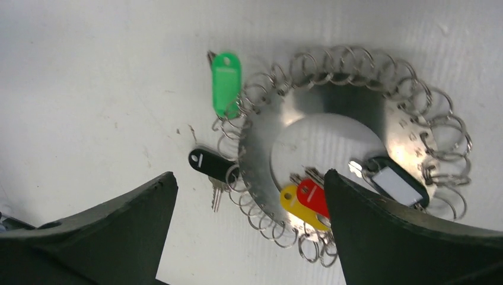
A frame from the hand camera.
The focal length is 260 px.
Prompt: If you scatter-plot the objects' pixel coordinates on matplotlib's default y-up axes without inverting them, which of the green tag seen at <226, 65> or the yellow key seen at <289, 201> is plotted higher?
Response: the yellow key

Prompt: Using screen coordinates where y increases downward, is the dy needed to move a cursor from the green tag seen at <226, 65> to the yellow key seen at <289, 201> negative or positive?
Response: positive

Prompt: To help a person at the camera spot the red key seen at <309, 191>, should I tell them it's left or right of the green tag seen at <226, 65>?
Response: right

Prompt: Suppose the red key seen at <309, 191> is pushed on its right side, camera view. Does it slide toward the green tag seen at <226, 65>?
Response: yes

